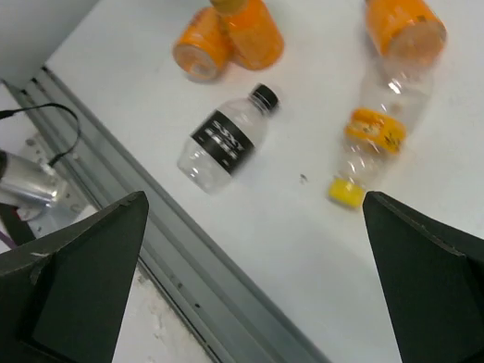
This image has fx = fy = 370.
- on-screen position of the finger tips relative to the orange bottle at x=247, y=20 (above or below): Below.
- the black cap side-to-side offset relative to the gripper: Right by 0.007 meters.
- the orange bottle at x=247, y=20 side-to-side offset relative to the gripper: Left by 0.008 meters.
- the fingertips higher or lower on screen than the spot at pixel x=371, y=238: Higher.
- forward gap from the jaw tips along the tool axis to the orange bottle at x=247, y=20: 0.290 meters.
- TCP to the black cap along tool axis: 0.234 meters.
